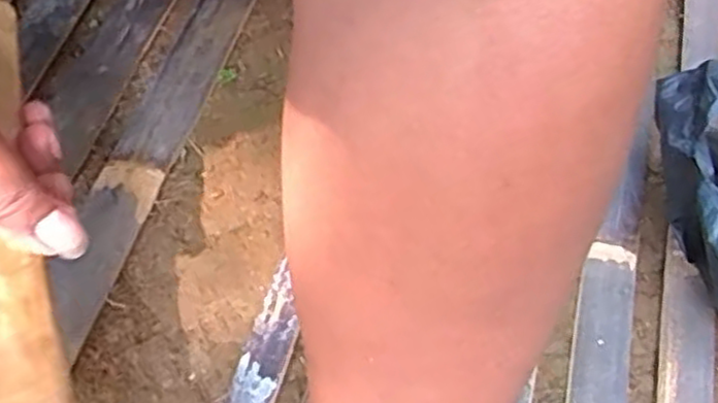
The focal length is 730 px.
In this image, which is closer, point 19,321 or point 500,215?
point 500,215

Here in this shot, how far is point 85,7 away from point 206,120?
4.50 inches

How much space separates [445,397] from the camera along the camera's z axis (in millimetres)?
210

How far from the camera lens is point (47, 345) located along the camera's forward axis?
0.971 ft

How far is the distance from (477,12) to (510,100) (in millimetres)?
18

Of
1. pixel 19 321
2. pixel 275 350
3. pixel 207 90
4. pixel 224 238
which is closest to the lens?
pixel 19 321

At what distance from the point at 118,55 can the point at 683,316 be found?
34.8cm

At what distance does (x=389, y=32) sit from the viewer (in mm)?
143

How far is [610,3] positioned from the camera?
128 millimetres

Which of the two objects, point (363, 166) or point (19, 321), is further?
point (19, 321)

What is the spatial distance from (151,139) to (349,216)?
0.273 m

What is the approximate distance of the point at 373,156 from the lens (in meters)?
0.156

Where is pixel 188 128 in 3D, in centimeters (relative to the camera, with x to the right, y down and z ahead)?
(-9.2, -4.1, 42.5)

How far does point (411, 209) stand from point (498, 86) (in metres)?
0.037

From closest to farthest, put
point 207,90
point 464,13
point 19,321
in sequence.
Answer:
point 464,13, point 19,321, point 207,90

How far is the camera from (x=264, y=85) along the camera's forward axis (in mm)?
448

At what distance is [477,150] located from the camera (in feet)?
0.467

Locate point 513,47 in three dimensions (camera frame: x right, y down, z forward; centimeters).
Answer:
(2.8, -2.8, 13.0)

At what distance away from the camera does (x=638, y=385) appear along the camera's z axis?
0.331 m

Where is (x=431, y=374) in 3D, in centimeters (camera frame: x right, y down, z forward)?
(2.1, 4.8, 20.5)

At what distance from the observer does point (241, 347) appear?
1.190 ft

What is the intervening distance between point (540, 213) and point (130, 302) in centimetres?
27.5

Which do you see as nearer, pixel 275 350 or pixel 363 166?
pixel 363 166
